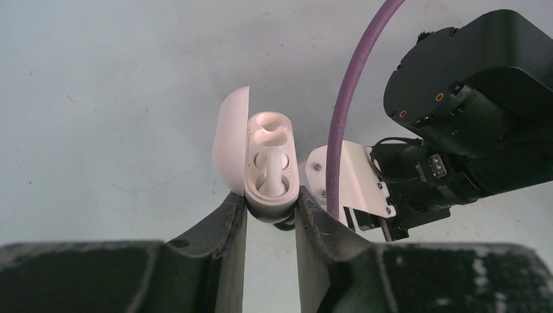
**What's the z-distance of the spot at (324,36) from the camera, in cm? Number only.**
46.8

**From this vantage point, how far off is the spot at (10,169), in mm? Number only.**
344

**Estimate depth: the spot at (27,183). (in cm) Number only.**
33.9

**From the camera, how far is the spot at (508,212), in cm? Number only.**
37.8

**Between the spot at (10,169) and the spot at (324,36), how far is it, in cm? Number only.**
47.9

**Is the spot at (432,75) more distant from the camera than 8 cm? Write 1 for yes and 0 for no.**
1

